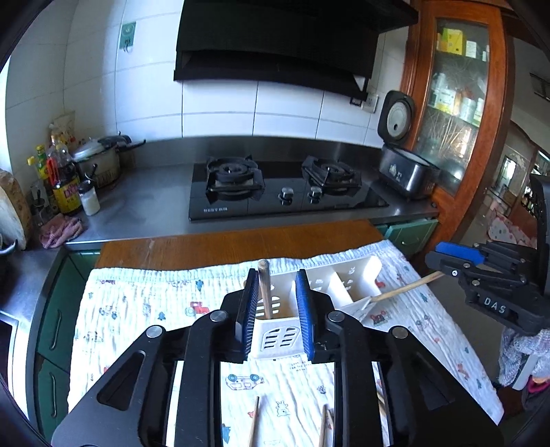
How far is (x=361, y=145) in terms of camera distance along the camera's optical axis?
110.6 cm

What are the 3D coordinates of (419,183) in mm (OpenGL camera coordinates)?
(653, 178, -803)

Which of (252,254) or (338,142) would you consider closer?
(252,254)

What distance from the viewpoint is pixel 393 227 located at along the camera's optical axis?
2.441ft

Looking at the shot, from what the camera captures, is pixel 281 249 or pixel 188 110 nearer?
pixel 281 249

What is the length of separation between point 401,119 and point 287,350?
117.2 cm

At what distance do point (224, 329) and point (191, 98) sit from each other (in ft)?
3.095

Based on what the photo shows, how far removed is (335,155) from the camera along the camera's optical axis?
3.577ft

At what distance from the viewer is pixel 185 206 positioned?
0.608 meters

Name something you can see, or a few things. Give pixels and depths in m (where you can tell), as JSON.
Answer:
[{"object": "wooden-handled utensil", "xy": [264, 292]}, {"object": "white slotted utensil caddy", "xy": [280, 335], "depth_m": 0.228}, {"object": "wooden-handled white spatula", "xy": [395, 293]}]

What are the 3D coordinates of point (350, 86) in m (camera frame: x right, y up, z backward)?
(0.355, 0.660, -0.837)

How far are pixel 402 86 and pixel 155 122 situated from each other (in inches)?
53.37

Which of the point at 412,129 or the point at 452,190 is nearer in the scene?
the point at 452,190

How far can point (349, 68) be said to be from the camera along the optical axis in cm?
75.1

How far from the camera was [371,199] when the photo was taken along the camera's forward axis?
80.4cm

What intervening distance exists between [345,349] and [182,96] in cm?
97.9

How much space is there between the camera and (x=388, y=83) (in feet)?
2.981

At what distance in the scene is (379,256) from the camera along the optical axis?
0.503 metres
